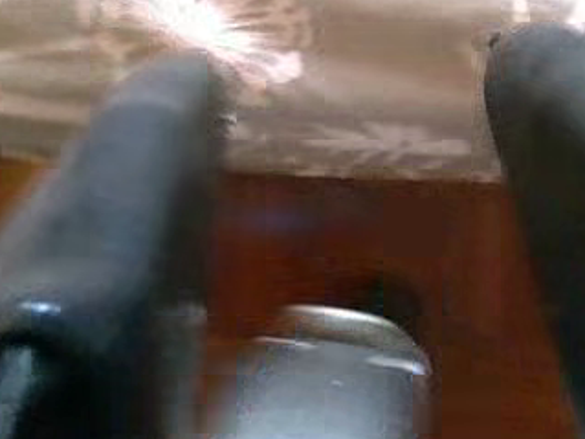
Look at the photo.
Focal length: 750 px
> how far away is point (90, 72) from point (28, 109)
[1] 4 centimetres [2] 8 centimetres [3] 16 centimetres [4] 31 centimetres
[1]
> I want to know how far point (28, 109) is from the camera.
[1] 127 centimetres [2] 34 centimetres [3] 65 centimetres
[2]
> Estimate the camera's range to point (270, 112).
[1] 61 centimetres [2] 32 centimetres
[2]
